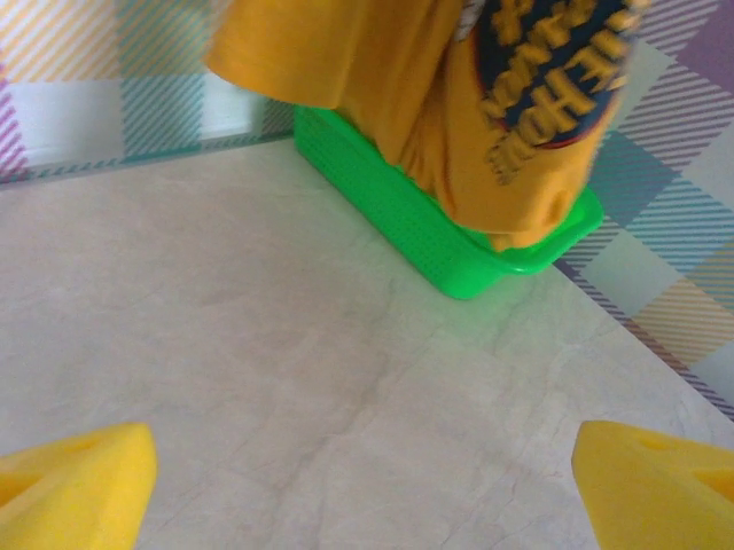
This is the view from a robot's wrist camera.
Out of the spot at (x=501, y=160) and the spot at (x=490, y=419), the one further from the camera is the spot at (x=490, y=419).
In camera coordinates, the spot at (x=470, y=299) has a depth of four hundred ninety-five millimetres.
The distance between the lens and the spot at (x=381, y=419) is three hundred sixty-three millimetres.
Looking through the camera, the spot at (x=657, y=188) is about five hundred thirty-three millimetres away.
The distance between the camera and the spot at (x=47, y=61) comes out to three hundred sixty-eight millimetres.
